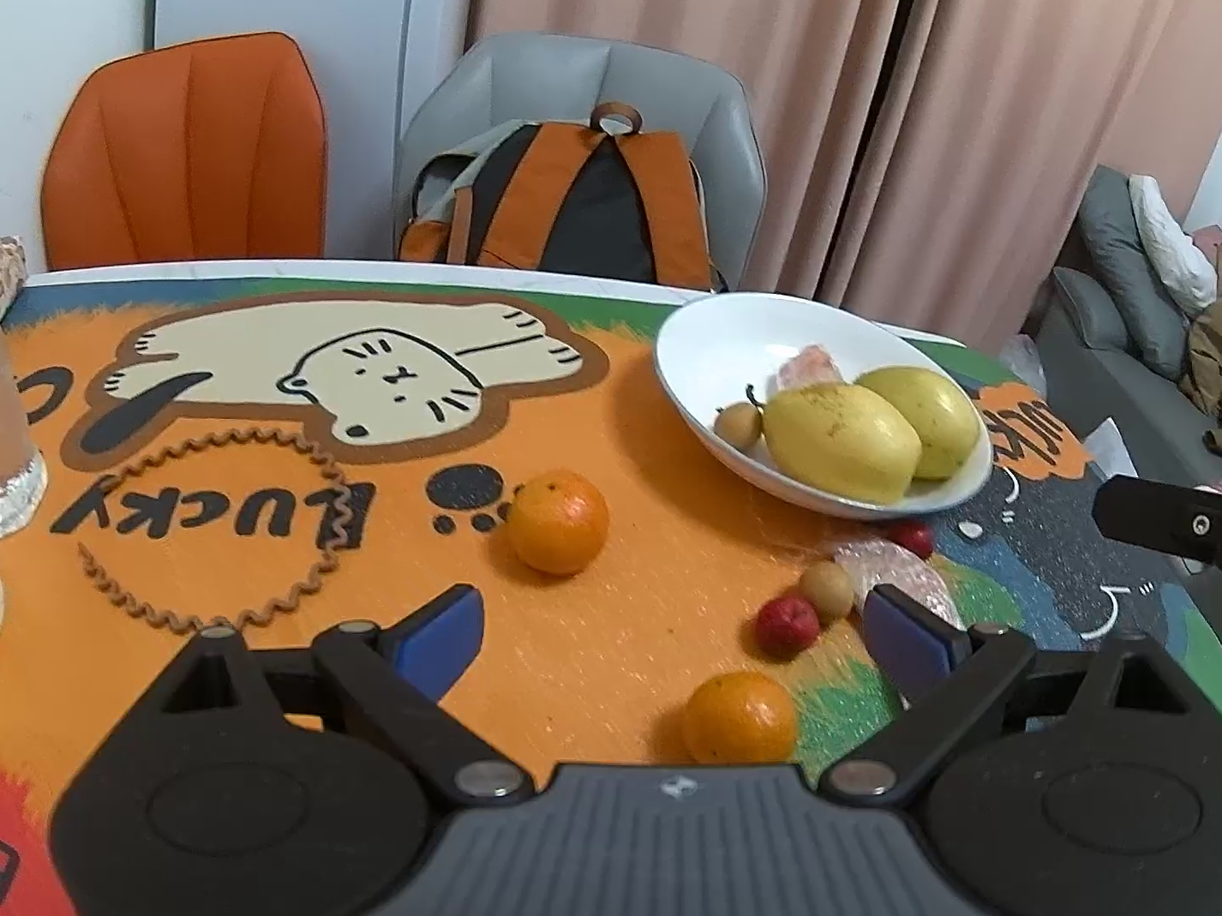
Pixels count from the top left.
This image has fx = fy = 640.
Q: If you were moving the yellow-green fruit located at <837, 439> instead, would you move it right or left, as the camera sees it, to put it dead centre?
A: left
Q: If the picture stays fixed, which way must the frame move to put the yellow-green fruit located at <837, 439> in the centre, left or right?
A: right
